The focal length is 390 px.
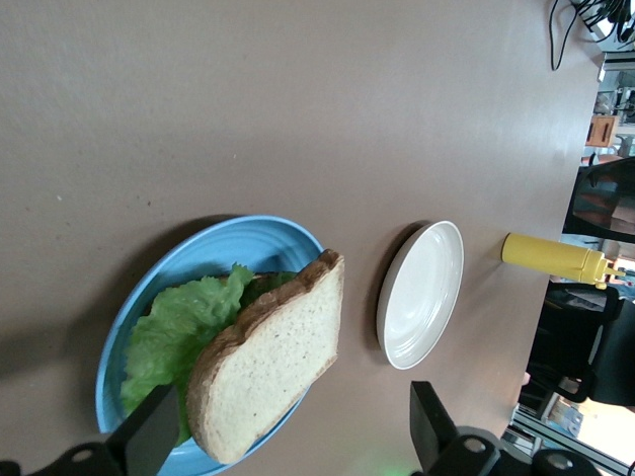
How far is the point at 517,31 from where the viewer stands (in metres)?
0.588

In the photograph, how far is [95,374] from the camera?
237mm

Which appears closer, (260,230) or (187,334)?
(187,334)

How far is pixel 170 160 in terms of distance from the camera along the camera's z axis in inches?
9.49

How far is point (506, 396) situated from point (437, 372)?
2.381 feet

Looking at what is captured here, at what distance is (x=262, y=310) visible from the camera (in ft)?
0.777

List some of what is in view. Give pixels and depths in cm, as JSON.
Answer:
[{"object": "lettuce leaf", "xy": [176, 325], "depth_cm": 23.2}, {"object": "top slice", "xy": [269, 364], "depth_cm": 24.3}]

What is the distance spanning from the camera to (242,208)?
0.290m

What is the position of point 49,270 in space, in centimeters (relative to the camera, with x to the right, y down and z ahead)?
(-14.1, 1.7, 20.6)

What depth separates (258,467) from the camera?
373mm

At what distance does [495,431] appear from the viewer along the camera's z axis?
123.7cm

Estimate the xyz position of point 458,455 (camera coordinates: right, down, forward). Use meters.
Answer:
(0.036, 0.056, 0.099)

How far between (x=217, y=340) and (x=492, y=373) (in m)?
0.977

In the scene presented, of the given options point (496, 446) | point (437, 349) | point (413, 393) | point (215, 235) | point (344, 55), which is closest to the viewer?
point (496, 446)

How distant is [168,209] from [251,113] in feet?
0.289

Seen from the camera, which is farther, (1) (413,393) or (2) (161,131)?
(2) (161,131)

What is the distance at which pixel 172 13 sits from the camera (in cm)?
22.2

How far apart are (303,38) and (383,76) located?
0.358 feet
